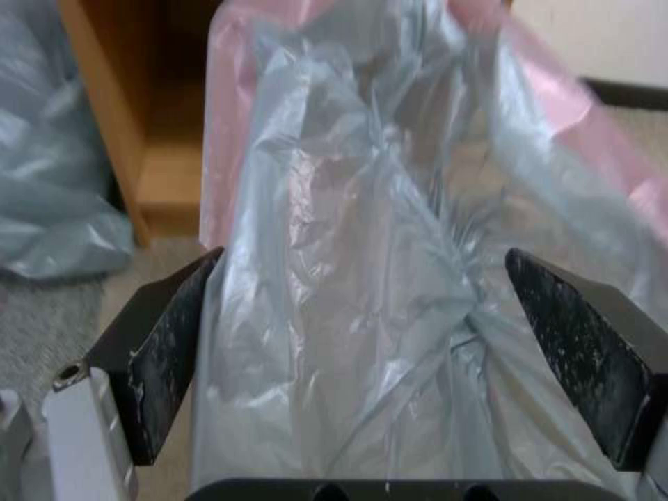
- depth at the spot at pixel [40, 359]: 375 millimeters.
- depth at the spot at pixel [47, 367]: 373 millimeters.
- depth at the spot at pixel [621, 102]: 934 millimeters.
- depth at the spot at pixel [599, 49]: 820 millimeters.
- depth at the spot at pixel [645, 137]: 908 millimeters.
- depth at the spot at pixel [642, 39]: 820 millimeters.
